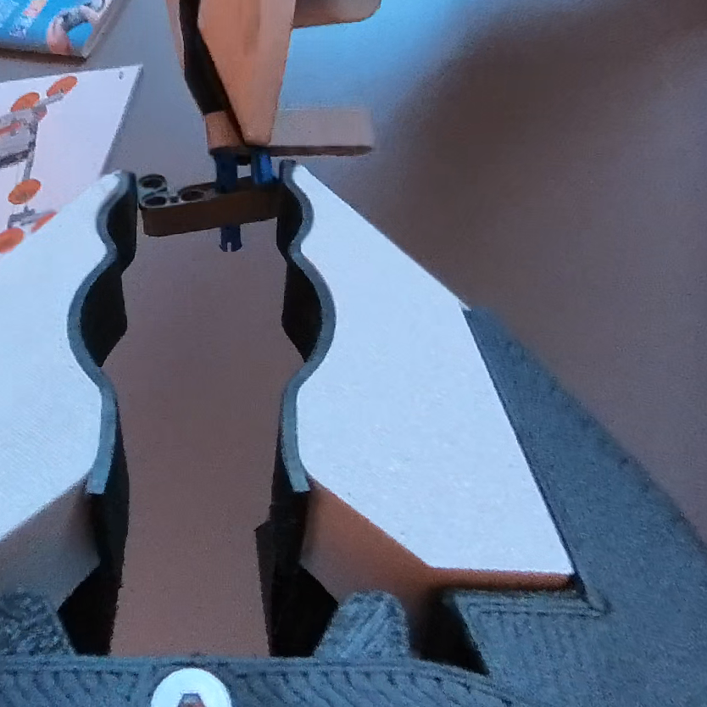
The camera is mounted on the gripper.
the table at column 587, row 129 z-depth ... 20.7 cm
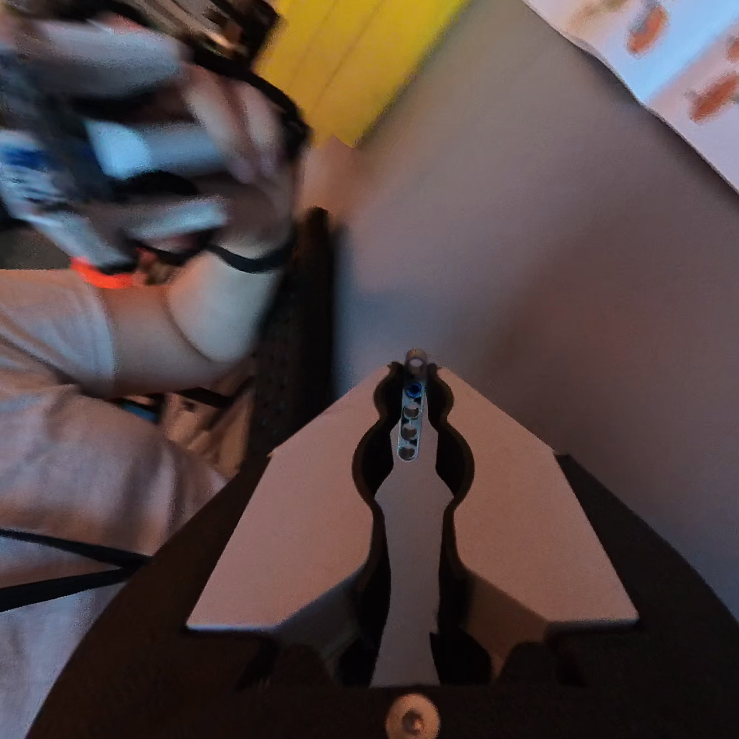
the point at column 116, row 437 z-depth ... 35.3 cm
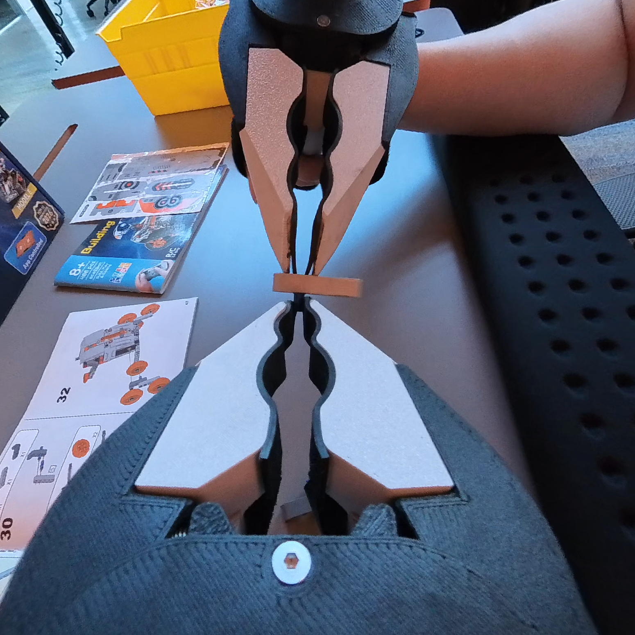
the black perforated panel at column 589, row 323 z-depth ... 20.1 cm
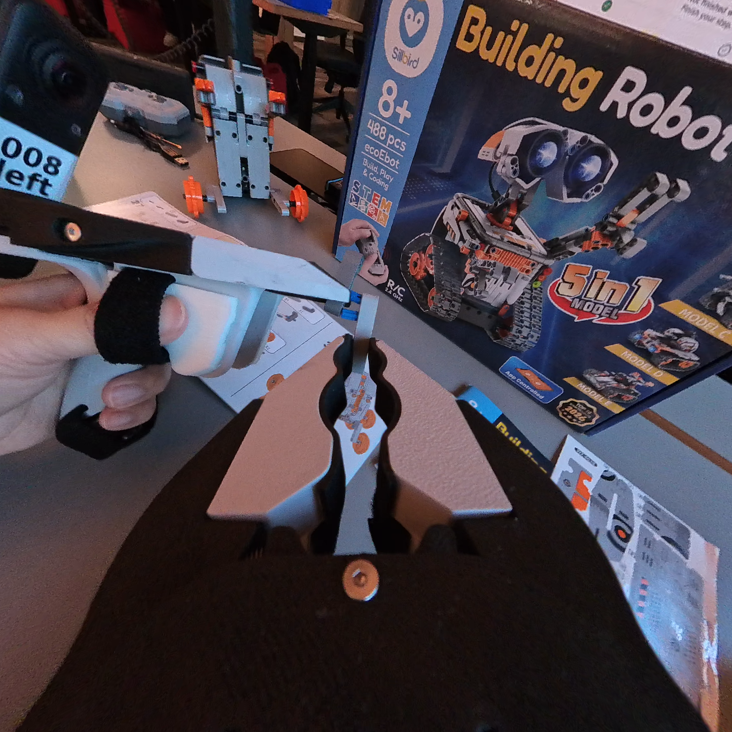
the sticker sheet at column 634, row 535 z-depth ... 23.5 cm
